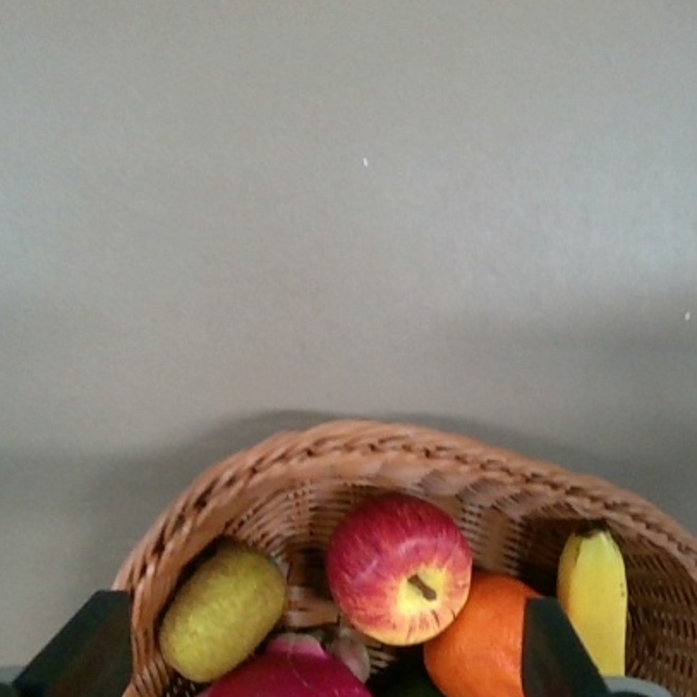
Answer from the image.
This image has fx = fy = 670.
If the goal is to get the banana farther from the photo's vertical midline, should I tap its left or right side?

left

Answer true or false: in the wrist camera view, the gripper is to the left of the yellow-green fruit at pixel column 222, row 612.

false

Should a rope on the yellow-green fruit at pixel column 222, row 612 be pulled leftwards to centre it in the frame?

no

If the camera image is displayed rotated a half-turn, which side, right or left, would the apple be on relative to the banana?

right

